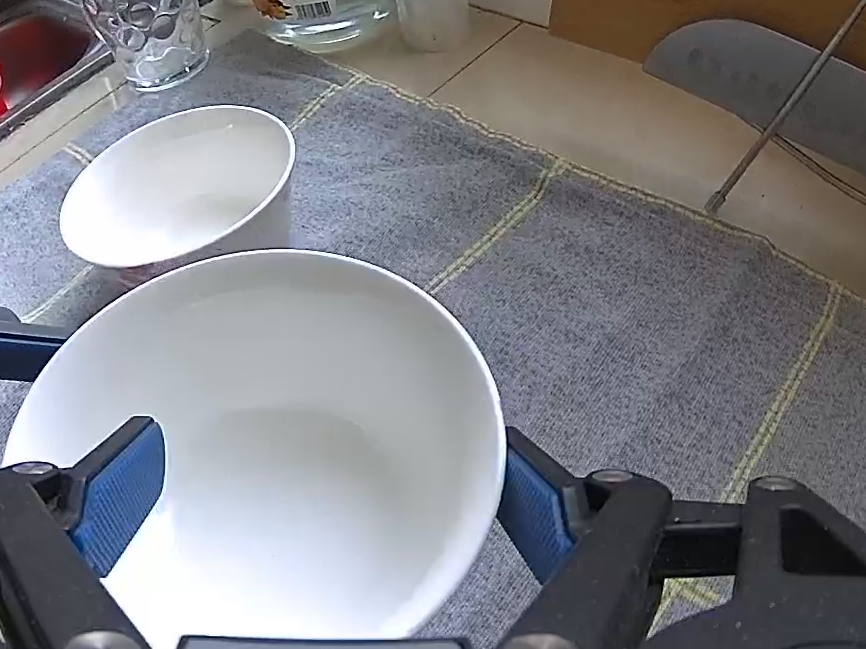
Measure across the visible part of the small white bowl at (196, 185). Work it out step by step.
Real span ≈ 11.0 cm
Edge pixels: (60, 223), (293, 164)
Span in the image = √((293 − 60)² + (223 − 164)²) = 240 px
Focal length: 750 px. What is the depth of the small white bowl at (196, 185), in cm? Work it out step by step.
Depth = focal length × real span ÷ span in the image = 750 × 11.0 ÷ 240 = 34.4 cm
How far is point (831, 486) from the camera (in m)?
0.223
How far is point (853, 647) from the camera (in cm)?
4.7
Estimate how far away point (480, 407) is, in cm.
13.3
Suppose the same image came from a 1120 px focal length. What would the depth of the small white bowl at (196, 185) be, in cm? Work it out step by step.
Depth = focal length × real span ÷ span in the image = 1120 × 11.0 ÷ 240 = 51.3 cm
